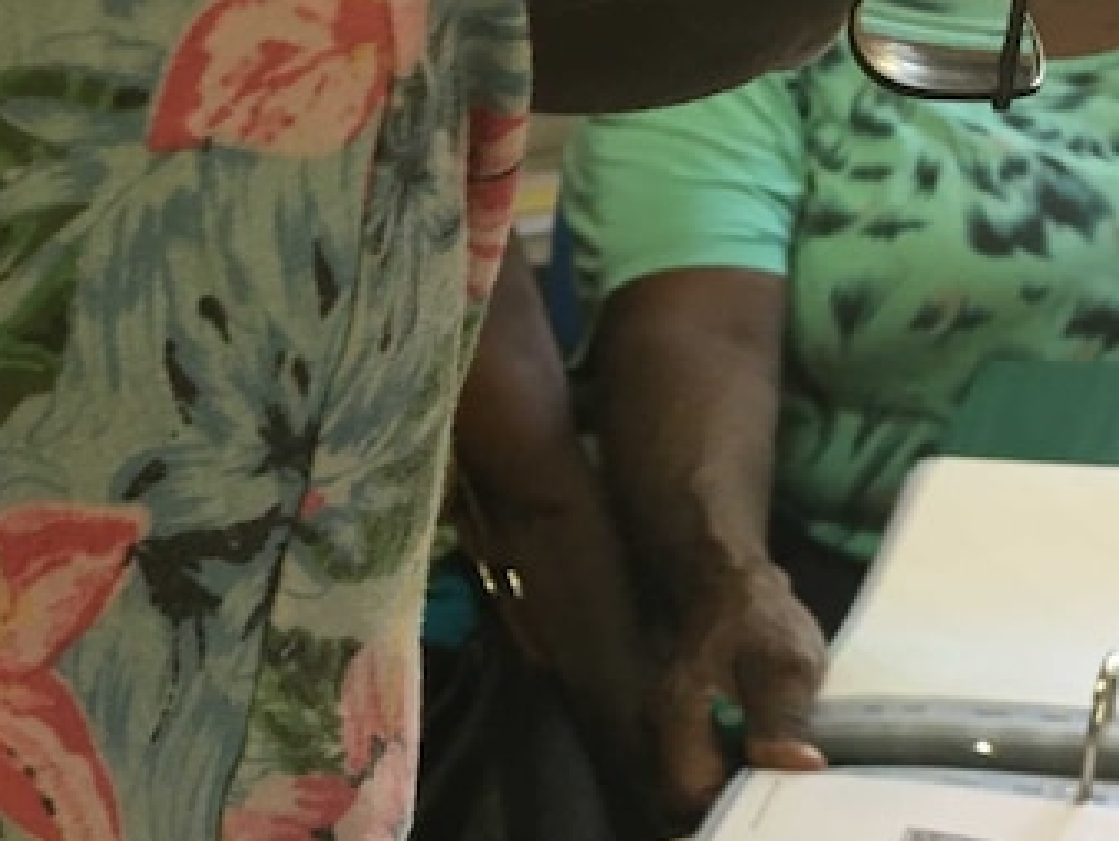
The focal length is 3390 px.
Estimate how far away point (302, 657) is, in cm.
89.8
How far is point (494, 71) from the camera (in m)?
0.88
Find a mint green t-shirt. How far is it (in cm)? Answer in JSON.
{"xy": [1104, 173], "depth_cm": 167.2}
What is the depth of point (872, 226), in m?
1.68
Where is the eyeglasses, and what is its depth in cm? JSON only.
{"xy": [951, 28], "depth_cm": 113.7}
